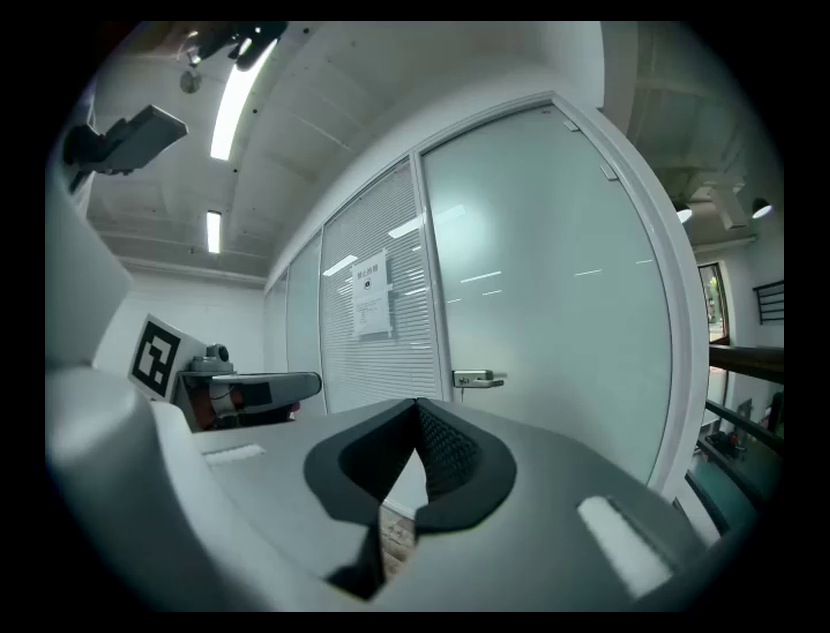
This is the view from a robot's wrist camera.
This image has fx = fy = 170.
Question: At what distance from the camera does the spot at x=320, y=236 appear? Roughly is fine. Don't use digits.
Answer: one hundred fifty-five centimetres

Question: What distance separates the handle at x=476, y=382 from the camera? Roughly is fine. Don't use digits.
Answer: sixty-five centimetres

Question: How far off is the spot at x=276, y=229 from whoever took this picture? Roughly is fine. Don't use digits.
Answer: two hundred ninety-one centimetres

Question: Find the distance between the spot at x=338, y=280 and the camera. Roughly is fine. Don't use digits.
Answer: one hundred twenty-five centimetres

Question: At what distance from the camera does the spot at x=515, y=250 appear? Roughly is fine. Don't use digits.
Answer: sixty centimetres

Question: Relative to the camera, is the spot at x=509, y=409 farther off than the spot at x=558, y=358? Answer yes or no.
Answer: yes

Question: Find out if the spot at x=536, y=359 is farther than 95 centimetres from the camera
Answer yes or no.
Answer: no

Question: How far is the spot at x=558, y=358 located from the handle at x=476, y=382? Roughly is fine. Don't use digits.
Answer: thirty-two centimetres

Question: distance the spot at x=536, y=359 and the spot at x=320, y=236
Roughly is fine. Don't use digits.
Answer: one hundred ninety-seven centimetres

